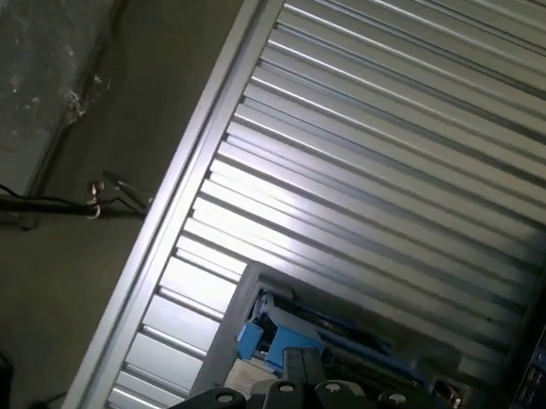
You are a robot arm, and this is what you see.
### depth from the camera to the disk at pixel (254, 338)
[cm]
Depth: 18.3 centimetres.

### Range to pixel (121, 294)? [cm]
34.7 centimetres or so.

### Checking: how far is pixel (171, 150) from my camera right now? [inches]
46.7 inches.

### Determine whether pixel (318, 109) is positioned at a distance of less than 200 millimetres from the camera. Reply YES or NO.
NO

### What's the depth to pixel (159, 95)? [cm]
120.6 centimetres, roughly.

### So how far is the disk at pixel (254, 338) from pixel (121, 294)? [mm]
About 213 millimetres apart.

